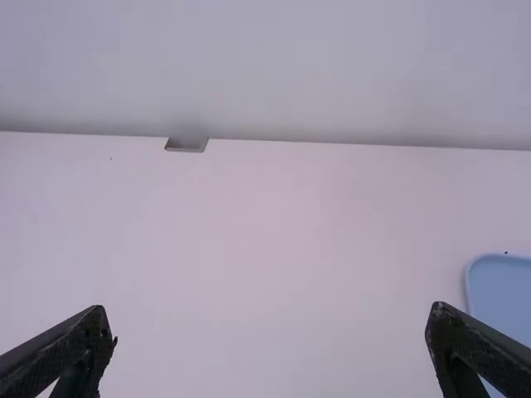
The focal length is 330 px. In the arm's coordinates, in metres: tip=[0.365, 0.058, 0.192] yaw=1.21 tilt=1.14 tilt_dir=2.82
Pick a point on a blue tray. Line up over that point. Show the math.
Blue tray: pixel (496, 278)
Going straight down, the gripper lands: below the image
Error right in the image ≈ 0.209 m
Error up in the image ≈ 0.113 m
Image right, in the arm's axes = (cos(yaw), sin(yaw)) = (cos(1.21), sin(1.21)) = (0.353, 0.936)
Image up, in the arm's axes = (-sin(yaw), cos(yaw)) = (-0.936, 0.353)
Move = error right * image right + error up * image up = 0.209 * (0.353, 0.936) + 0.113 * (-0.936, 0.353) = (-0.032, 0.236) m
New position = tip + move = (0.365, 0.058) + (-0.032, 0.236) = (0.333, 0.294) m
Distance to move = sqrt((-0.032)^2 + 0.236^2) = 0.238 m
Lined up already (within 0.02 m)? 0.238 >= 0.02, so no
